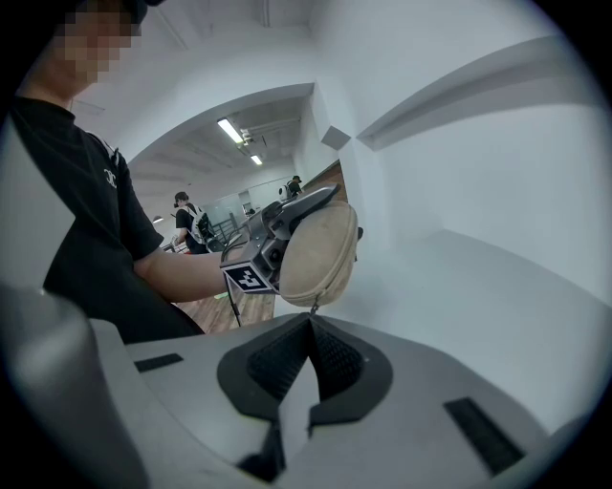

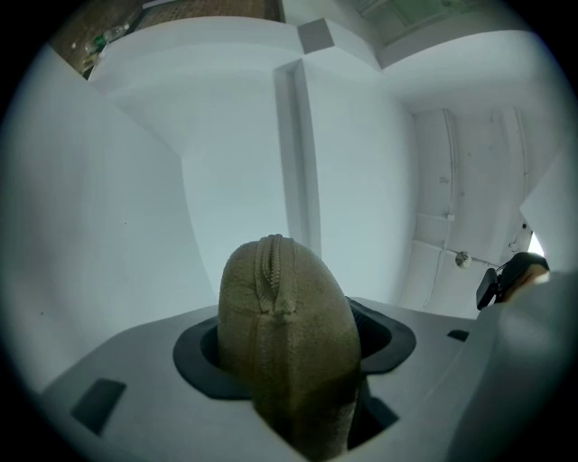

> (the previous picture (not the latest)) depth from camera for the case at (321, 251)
0.13 m
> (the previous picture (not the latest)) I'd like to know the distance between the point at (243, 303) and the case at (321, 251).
2.12 m
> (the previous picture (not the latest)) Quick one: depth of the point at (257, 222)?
0.19 m
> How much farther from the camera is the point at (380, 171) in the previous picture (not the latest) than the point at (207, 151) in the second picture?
0.53 m
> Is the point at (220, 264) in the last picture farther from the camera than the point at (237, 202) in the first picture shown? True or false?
false
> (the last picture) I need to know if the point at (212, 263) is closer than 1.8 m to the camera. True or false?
true
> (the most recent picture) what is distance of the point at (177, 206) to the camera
0.61 m
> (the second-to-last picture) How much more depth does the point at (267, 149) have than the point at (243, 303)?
3.08 m
